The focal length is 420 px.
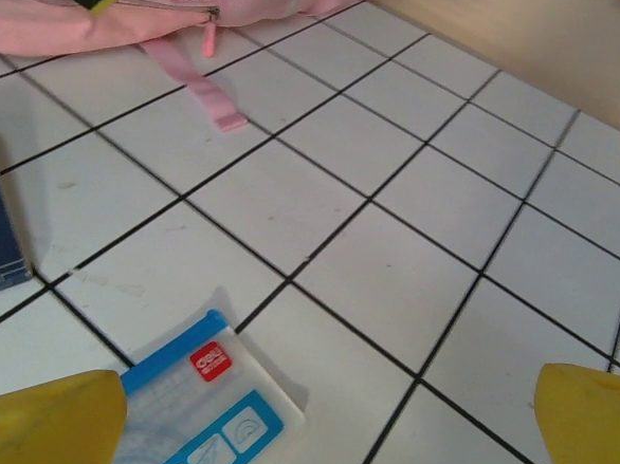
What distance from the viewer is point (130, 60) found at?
0.390m

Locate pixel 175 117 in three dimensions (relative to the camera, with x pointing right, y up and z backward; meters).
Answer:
(-0.113, 0.096, -0.352)

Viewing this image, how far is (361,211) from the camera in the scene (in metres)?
0.320

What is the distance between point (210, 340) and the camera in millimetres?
237

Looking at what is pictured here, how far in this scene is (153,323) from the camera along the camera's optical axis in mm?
241

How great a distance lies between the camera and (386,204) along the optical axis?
1.080 feet

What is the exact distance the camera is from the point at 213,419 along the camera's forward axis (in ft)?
0.697

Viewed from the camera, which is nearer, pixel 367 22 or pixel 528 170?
pixel 528 170

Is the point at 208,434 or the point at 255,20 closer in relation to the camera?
the point at 208,434

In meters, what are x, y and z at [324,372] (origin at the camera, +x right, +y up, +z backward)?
(0.008, -0.081, -0.239)

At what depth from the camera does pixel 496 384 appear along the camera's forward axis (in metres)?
0.251

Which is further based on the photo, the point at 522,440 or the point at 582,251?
the point at 582,251

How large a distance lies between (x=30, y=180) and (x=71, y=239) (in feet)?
0.204

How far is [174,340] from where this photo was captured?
23.2 cm

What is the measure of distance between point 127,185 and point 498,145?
0.334m

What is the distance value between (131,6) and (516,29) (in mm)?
419

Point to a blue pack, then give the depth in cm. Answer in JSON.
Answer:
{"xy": [207, 415], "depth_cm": 21.3}

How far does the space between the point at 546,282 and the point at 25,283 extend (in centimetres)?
34.8
